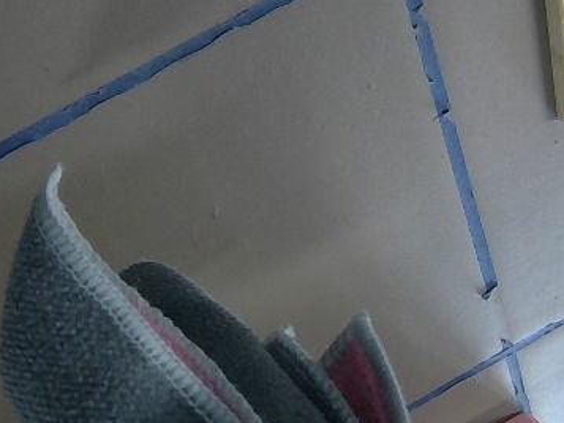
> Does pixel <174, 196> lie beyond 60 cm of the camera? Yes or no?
No.
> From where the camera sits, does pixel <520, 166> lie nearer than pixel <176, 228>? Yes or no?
No.
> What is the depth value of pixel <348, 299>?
Approximately 55.1 cm.
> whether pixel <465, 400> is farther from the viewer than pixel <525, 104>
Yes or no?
Yes.
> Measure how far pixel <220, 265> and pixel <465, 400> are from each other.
Approximately 30.5 cm.
